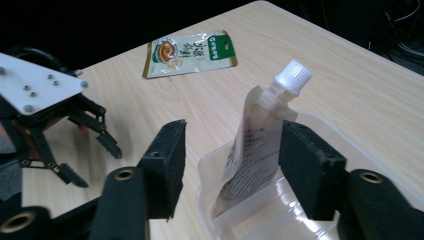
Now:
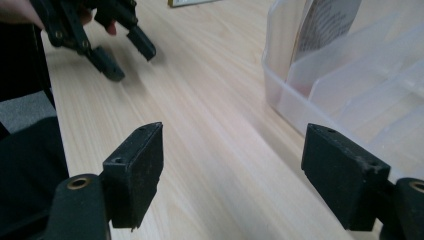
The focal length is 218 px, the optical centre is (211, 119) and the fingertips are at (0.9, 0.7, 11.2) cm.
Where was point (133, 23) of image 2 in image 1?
[101, 130]
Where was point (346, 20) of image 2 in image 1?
[269, 172]
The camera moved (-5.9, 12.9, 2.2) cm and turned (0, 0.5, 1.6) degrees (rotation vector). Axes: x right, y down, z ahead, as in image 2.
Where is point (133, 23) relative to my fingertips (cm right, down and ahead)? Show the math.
Same point in image 1: (101, 130)
Lens distortion: small
With the camera's turn undone = (101, 130) rotated by (0, -0.5, -1.6) degrees = (99, 133)
Disparity in y = 133 - 23 = 110 px
Pixels from centre = 133 - 119 = 14 px
Depth = (focal length × move down - pixels from centre × move ahead) / disparity = (218 × 12.9 - 14 × 2.2) / 110 = (2812.2 - 30.8) / 110 = 2781.4 / 110 = 25.3 cm
Right of the camera ≈ -9.2 cm
Down from the camera ≈ -11.3 cm
Offset = (right, down, depth) - fingertips = (-9.2, -11.3, 25.3) - (0.9, 0.7, 11.2) = (-10.1, -12.0, 14.1) cm
Between the fingers? no
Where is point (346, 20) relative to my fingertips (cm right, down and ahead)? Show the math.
Same point in image 1: (269, 172)
Lens distortion: small
With the camera's turn undone = (269, 172) rotated by (0, -0.5, -1.6) degrees = (268, 170)
Disparity in y = 170 - 20 = 150 px
Pixels from centre = 170 - 119 = 51 px
Depth = (focal length × move down - pixels from centre × move ahead) / disparity = (218 × 12.9 - 51 × 2.2) / 150 = (2812.2 - 112.2) / 150 = 2700 / 150 = 18.0 cm
Right of the camera = (x - centre x) × depth / focal length = (346 - 211) × 18.0 / 218 = 11.1 cm
Down from the camera = (y - centre y) × depth / focal length = (20 - 119) × 18.0 / 218 = -8.2 cm
Offset = (right, down, depth) - fingertips = (11.1, -8.2, 18.0) - (0.9, 0.7, 11.2) = (10.2, -8.9, 6.8) cm
Between the fingers? no
